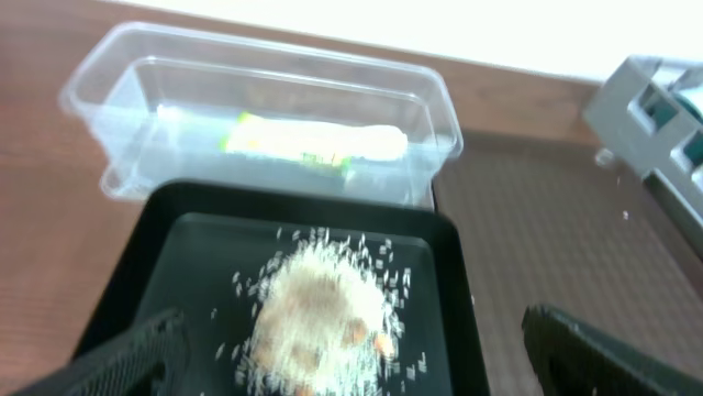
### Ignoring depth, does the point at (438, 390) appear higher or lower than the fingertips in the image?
Lower.

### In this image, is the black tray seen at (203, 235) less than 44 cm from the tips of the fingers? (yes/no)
Yes.

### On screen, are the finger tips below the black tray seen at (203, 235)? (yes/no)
Yes.

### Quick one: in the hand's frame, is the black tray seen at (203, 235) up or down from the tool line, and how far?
9.8 cm down.

